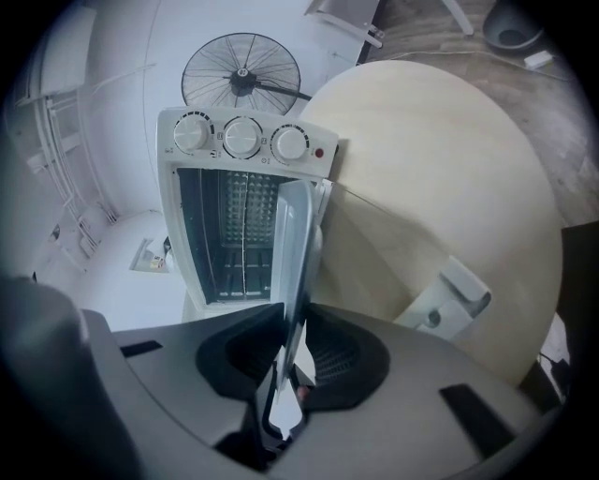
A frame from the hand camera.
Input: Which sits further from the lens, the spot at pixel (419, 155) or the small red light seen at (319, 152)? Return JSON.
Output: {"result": "small red light seen at (319, 152)"}
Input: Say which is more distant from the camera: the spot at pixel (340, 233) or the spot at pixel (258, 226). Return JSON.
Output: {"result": "spot at pixel (258, 226)"}
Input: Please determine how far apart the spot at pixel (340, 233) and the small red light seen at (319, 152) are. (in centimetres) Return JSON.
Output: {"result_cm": 13}
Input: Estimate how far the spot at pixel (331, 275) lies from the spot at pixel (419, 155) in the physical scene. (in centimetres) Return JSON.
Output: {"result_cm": 20}
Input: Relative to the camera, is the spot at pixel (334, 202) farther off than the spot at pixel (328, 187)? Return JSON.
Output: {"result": true}
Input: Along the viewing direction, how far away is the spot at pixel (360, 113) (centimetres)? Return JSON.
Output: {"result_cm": 16}
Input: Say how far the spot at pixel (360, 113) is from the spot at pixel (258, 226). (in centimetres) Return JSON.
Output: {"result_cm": 43}
